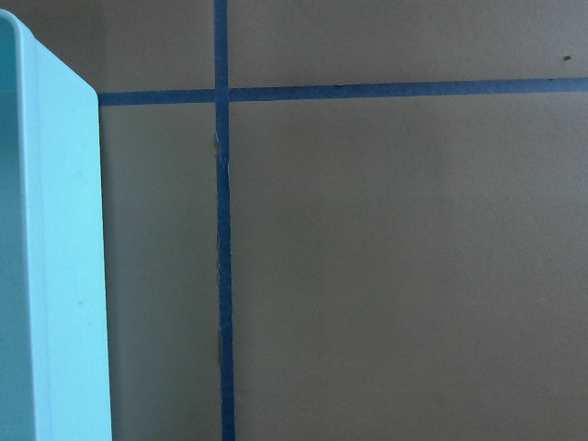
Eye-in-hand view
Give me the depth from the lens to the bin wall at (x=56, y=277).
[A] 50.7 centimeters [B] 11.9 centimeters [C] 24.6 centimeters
C
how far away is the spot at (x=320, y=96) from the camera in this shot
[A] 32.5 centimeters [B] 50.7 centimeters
A
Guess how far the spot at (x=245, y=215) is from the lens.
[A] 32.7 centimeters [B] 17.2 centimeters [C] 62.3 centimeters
A
